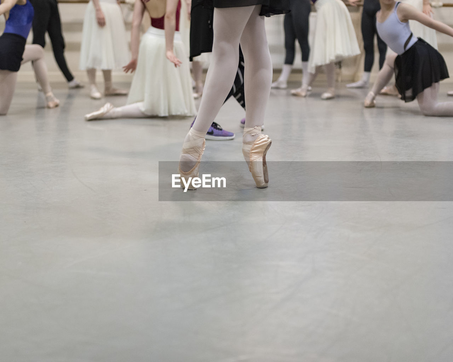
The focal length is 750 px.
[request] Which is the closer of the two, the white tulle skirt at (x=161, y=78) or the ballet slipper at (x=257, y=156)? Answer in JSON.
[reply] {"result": "ballet slipper"}
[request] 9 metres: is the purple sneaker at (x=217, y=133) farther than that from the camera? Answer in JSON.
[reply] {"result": false}
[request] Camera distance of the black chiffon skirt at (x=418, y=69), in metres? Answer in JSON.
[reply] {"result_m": 4.61}
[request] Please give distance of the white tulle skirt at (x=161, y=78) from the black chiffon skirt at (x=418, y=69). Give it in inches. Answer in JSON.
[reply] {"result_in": 63}
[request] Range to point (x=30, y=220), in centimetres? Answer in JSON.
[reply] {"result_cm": 272}
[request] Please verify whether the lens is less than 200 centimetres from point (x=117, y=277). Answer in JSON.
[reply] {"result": false}
